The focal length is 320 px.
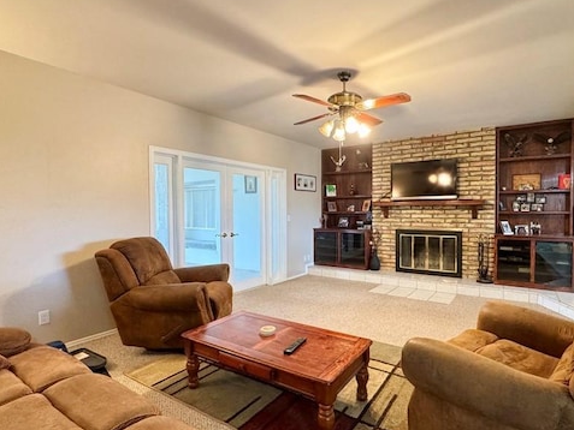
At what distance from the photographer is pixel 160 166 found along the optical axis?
13.1 ft

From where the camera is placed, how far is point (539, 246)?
13.5 ft

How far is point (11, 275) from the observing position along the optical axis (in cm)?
286

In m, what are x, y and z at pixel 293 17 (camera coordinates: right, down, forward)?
(0.05, -1.25, 2.08)

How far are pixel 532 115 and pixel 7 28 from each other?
537 cm

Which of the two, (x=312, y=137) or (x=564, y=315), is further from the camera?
(x=312, y=137)

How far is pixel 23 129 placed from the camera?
292cm

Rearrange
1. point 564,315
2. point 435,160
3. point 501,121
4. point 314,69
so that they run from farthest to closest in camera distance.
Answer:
point 435,160
point 501,121
point 564,315
point 314,69

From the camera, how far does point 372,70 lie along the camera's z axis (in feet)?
9.00

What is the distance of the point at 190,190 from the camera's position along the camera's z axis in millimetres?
4333

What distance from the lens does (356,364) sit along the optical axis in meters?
1.84

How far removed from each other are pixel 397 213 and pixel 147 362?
14.4 feet

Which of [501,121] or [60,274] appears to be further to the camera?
[501,121]

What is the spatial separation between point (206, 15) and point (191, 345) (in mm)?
2148

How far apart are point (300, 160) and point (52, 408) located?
5.03 m

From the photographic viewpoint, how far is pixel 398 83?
9.84 ft

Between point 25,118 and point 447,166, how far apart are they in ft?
16.7

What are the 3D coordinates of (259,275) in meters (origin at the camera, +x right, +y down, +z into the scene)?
(-0.41, 0.98, 5.29)

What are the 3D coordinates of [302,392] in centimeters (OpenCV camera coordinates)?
(9, 93, 168)

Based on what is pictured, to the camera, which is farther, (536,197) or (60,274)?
(536,197)

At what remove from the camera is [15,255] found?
2.87 meters

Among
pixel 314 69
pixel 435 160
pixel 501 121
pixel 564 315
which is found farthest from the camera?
pixel 435 160

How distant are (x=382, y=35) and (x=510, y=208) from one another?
3.88 meters
